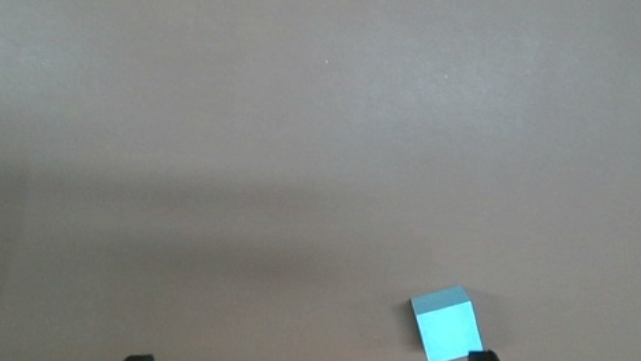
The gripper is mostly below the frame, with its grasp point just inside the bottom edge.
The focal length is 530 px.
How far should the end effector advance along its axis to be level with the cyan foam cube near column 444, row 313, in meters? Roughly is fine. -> 0.39 meters in the pointing direction.
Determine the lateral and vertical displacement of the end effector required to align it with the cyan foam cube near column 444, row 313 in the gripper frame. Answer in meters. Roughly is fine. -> It's 0.12 meters right and 0.15 meters down.
